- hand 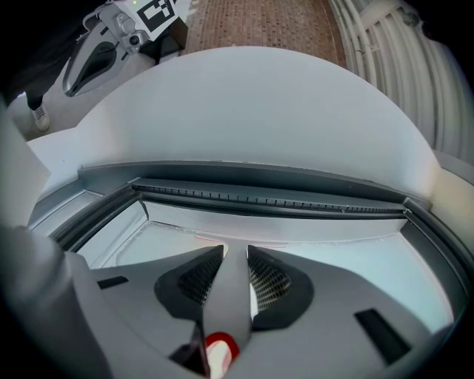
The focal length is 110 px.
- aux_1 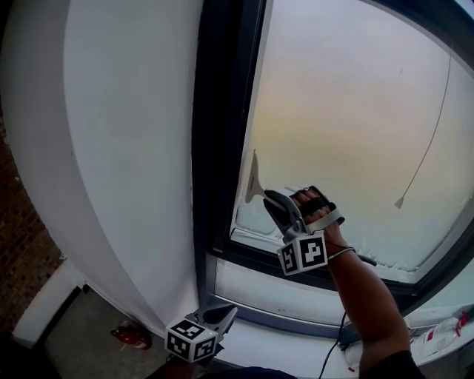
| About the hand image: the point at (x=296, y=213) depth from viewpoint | 0.158 m |
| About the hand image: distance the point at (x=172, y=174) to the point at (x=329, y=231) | 0.326 m |
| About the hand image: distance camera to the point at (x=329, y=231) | 0.157 m |
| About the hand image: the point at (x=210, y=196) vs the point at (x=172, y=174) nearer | The point at (x=210, y=196) |
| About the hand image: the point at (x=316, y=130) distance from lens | 0.174 m |
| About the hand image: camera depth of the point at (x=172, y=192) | 0.181 m |
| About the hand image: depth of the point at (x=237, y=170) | 0.197 m |
